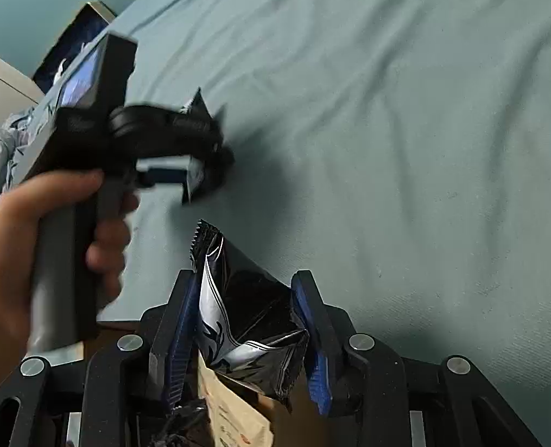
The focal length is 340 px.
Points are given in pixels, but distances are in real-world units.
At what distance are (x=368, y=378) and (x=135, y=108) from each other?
175 mm

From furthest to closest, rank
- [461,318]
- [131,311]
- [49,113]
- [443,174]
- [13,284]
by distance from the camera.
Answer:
1. [49,113]
2. [131,311]
3. [443,174]
4. [461,318]
5. [13,284]

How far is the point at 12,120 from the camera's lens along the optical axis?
0.95m

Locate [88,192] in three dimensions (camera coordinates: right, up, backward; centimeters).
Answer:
(-10.2, 1.5, -16.3)

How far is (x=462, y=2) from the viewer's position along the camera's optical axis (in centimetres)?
22.6

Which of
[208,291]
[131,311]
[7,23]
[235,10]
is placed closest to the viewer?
[208,291]

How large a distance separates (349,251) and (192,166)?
17.7 centimetres

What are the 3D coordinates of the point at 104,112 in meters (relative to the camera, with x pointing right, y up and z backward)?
(-0.095, 0.062, -0.163)

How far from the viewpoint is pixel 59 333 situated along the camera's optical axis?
13.3 centimetres

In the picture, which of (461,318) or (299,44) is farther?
(299,44)

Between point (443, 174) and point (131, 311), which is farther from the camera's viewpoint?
point (131, 311)

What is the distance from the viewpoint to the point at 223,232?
0.28 metres

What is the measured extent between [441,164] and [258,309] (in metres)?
0.17

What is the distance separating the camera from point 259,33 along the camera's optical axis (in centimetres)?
35.7

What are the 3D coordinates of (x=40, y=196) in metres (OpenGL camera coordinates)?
(-0.122, 0.012, -0.144)

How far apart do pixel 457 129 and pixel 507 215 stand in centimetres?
7.0

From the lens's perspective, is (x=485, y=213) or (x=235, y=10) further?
(x=235, y=10)

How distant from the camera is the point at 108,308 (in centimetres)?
32.8

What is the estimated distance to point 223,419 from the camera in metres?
0.15

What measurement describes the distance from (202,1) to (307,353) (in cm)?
58.8

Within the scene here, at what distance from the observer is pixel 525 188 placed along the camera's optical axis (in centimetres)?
16.8

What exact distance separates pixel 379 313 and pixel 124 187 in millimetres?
176

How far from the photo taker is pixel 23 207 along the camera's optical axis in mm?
138
